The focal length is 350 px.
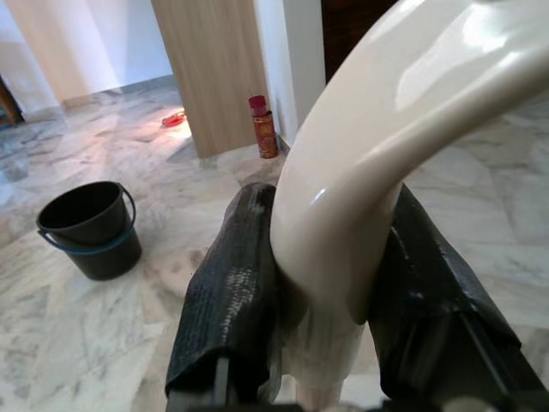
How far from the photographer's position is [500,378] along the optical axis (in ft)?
0.256

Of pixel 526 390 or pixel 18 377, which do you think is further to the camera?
pixel 18 377

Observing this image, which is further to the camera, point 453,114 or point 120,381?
point 120,381

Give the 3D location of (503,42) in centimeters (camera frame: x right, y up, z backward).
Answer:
(4.2, 2.9, -6.3)

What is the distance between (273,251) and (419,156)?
0.042 meters

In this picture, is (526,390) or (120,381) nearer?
(526,390)

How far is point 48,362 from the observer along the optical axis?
39.50 inches

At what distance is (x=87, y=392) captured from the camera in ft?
2.989

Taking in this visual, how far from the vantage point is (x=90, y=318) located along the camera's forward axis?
111.0 centimetres

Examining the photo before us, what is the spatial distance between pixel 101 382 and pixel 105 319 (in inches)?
8.45

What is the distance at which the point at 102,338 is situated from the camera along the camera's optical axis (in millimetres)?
1039

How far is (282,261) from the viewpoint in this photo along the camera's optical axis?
0.205ft

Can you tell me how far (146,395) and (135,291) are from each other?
1.232 feet

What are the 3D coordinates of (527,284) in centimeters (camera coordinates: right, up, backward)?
(70.8, -23.4, -96.7)

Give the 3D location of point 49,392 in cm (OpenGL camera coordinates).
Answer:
(-59.9, -51.2, -92.8)

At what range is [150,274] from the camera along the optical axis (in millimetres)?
1236

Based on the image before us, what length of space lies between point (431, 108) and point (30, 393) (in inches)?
48.36

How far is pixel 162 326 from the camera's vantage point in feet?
3.407

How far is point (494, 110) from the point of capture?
69mm

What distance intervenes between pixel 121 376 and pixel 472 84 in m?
1.093
